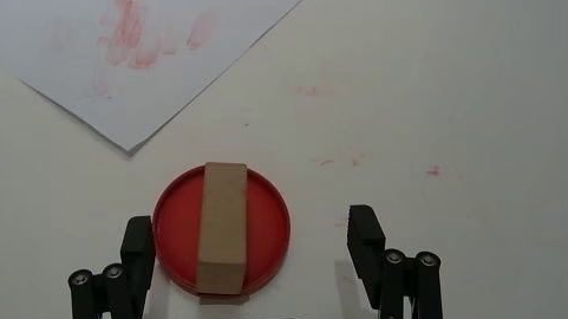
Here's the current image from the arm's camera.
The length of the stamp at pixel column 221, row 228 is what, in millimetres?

roughly 54 millimetres

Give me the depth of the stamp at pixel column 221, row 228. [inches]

roughly 7.3 inches

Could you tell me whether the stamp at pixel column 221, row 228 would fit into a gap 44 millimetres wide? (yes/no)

yes

